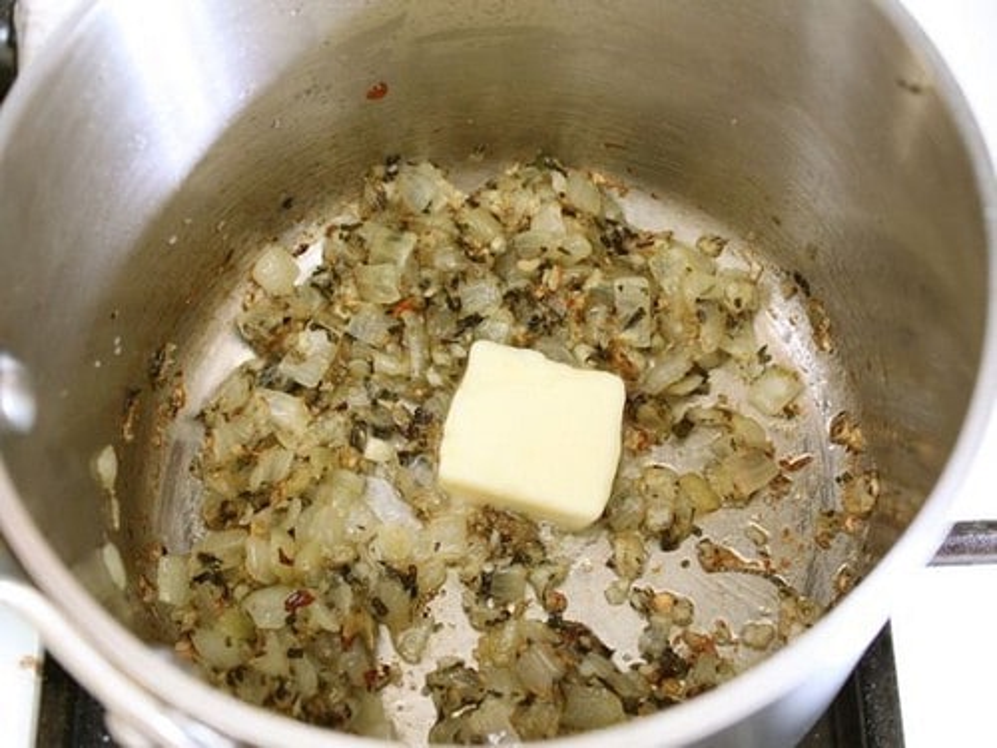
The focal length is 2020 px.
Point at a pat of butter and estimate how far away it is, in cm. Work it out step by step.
Position in the image: (533, 435)
Edge pixels: (453, 397), (615, 475)
Apparent span = √((615 − 453)² + (475 − 397)²) = 180 px
Real span ≈ 3.7 cm
Depth = focal length × real span ÷ apparent span = 2020 × 3.7 ÷ 180 = 41.5 cm
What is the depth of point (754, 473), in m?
0.428
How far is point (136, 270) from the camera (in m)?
0.429
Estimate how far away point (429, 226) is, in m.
0.453
